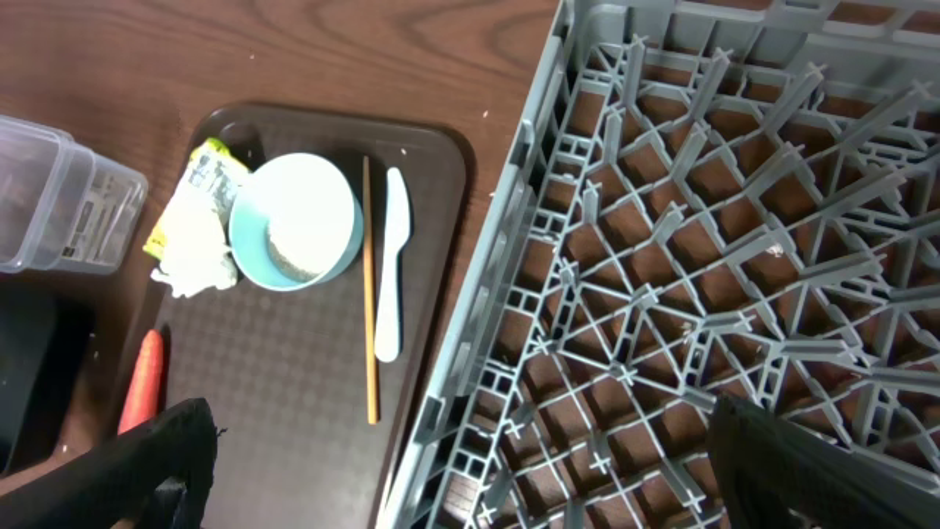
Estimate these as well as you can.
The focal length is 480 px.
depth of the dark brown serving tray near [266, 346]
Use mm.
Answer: Around 441 mm
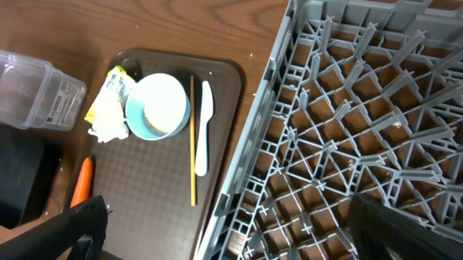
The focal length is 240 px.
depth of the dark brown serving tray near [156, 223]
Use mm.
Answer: Around 419 mm
